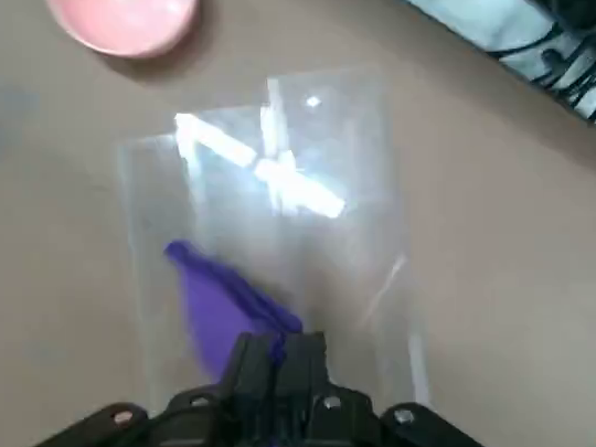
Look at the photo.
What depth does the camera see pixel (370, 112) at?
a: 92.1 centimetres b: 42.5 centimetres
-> b: 42.5 centimetres
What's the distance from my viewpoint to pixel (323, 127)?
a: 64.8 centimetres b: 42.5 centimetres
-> b: 42.5 centimetres
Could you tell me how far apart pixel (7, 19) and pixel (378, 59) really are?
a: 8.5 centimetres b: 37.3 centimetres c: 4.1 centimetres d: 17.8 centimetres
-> b: 37.3 centimetres
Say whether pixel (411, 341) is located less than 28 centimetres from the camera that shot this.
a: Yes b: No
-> b: No
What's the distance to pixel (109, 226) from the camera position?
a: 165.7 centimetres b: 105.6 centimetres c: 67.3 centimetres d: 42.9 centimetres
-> d: 42.9 centimetres
